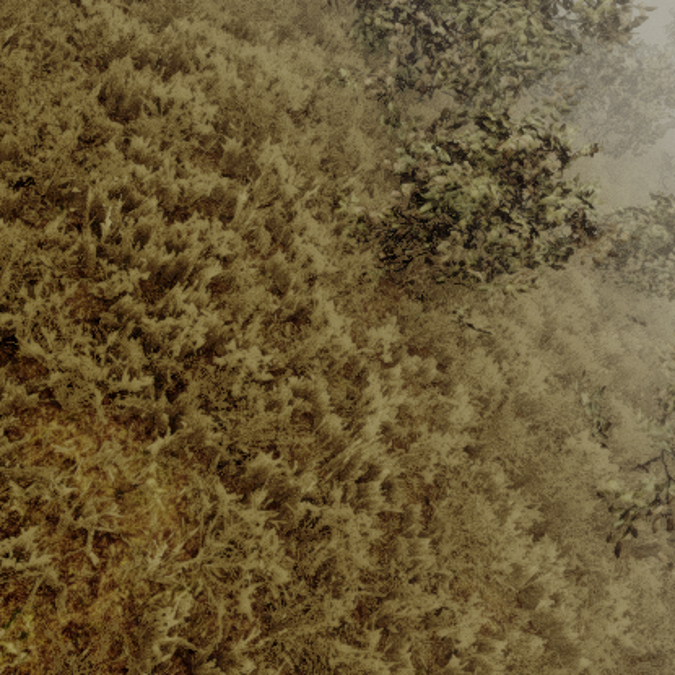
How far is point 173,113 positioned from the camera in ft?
15.3

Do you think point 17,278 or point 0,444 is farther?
point 17,278

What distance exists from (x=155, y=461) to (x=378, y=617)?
1.77 meters

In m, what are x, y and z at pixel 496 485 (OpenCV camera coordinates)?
(1.49, 1.33, 4.82)

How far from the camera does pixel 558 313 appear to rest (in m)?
6.95

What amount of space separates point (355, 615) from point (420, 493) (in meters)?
1.14

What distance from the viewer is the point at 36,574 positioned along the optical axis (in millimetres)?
2764

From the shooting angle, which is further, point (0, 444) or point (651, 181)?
point (651, 181)

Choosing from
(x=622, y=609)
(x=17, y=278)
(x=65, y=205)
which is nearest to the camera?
(x=17, y=278)

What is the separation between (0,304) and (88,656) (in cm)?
197

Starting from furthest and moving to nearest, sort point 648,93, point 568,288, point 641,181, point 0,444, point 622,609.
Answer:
1. point 641,181
2. point 648,93
3. point 568,288
4. point 622,609
5. point 0,444

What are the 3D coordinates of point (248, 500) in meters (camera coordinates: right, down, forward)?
(-0.54, 1.00, 3.52)

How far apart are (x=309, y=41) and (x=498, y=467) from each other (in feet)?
20.0

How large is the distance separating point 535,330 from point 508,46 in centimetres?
359

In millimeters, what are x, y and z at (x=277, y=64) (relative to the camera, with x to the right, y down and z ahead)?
(-645, -3006, 5497)

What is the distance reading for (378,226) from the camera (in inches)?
227

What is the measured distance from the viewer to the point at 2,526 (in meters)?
2.96

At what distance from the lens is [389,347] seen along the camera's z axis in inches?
186

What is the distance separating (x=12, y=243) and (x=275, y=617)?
104 inches

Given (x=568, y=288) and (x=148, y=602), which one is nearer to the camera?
(x=148, y=602)

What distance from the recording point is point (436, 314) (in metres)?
5.02

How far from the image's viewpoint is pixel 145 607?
3127mm

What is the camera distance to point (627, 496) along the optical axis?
203 inches
